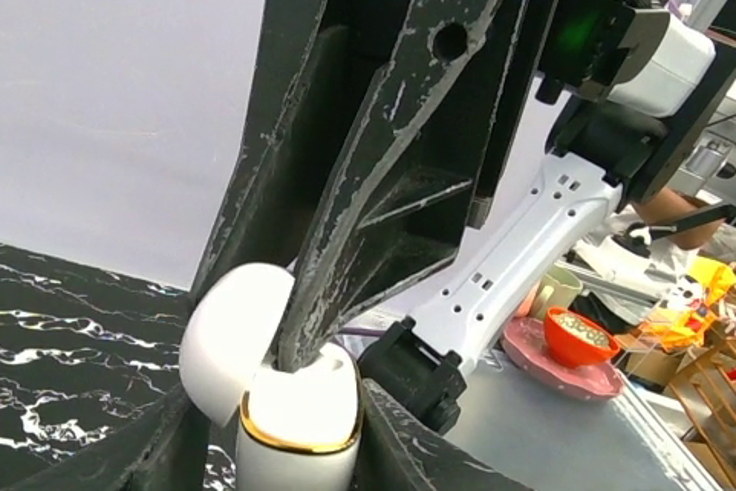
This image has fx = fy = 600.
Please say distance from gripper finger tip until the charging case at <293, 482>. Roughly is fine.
4 centimetres.
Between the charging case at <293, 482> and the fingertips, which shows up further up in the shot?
The fingertips.
